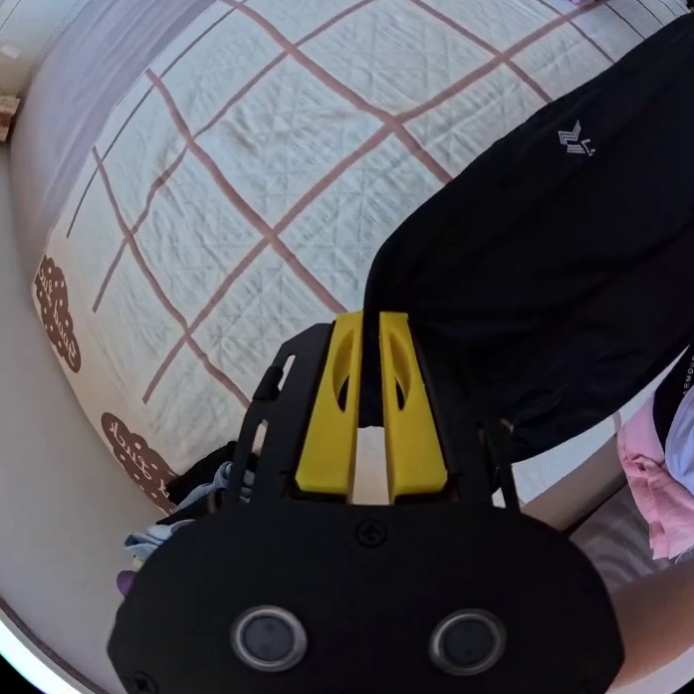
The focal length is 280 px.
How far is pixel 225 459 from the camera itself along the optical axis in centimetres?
35.9

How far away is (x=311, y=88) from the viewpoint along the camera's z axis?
23.1cm

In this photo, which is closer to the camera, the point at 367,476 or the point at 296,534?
the point at 296,534

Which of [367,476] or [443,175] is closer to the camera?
[443,175]

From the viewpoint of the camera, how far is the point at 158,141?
0.28 m

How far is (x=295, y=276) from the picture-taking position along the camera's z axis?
0.29 meters

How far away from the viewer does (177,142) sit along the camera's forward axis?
0.906 ft

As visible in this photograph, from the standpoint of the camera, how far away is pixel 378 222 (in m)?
0.26

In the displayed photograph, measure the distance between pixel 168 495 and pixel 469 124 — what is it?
0.74m

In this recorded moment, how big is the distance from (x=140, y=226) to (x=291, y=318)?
0.907ft

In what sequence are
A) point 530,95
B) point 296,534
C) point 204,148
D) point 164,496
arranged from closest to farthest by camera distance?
point 296,534, point 530,95, point 204,148, point 164,496

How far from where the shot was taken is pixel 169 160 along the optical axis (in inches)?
11.22

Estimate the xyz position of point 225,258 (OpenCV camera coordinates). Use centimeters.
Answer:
(-14.7, -10.3, 30.6)

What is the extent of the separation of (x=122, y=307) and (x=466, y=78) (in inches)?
22.28

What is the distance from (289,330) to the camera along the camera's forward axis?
0.32 m

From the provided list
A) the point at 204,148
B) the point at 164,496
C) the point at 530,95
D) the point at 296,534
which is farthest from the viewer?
the point at 164,496

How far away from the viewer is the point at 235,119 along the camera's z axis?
0.26 meters

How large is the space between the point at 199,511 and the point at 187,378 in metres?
0.18

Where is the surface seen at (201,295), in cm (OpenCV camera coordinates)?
(-18.6, -6.2, 32.5)

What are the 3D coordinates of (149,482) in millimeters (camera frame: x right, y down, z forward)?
(-408, 289, 463)

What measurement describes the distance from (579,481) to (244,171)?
649mm

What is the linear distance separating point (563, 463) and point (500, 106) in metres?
0.45

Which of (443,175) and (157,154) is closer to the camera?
(443,175)
